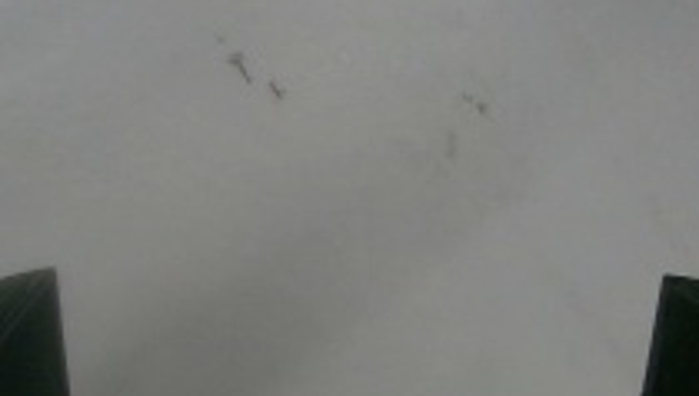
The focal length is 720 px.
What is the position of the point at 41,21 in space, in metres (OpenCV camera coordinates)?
(-0.067, -0.039, 0.155)

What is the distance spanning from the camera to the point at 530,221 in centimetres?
18.9

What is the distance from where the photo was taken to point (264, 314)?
6.43 inches

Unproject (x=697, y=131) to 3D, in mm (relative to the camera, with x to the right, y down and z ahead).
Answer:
(95, -18, 210)

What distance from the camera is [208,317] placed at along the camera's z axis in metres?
0.16

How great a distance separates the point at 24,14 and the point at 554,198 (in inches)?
5.30

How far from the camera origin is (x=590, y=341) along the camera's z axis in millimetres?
191

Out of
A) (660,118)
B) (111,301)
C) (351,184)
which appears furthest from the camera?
(660,118)

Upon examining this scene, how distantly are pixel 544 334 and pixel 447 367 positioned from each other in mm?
28

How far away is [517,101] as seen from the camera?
0.629 ft

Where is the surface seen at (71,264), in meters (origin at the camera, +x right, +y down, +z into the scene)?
(-0.060, 0.014, 0.150)

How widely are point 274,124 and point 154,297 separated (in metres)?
0.05

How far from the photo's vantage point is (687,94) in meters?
0.21

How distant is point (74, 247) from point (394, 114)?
82 mm

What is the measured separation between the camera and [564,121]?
0.642ft

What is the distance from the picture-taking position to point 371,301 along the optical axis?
6.78 inches

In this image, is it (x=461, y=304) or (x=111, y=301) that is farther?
(x=461, y=304)

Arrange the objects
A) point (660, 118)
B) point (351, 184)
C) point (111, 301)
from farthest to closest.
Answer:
1. point (660, 118)
2. point (351, 184)
3. point (111, 301)

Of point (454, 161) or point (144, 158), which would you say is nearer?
point (144, 158)

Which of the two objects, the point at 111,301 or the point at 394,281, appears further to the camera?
the point at 394,281

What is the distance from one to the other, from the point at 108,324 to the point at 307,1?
8.9 centimetres

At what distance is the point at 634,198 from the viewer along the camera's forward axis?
0.20 m

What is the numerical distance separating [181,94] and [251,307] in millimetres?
51
